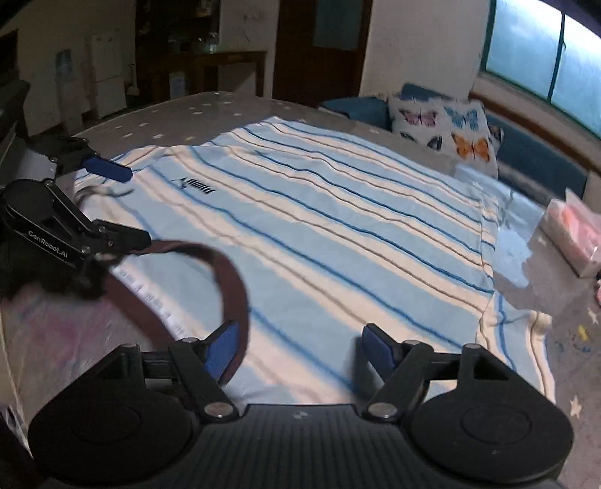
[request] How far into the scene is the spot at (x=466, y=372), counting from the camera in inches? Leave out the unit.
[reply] 2.6
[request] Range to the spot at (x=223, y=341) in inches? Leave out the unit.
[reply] 4.3
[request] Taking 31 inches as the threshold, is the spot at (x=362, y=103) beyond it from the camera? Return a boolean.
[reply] true
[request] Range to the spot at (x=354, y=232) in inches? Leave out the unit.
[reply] 9.9
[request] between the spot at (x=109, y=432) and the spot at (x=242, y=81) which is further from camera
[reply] spot at (x=242, y=81)
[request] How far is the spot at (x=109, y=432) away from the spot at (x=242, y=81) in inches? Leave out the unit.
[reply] 117.5
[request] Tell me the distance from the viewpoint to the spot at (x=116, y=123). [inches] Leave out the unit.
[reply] 20.2
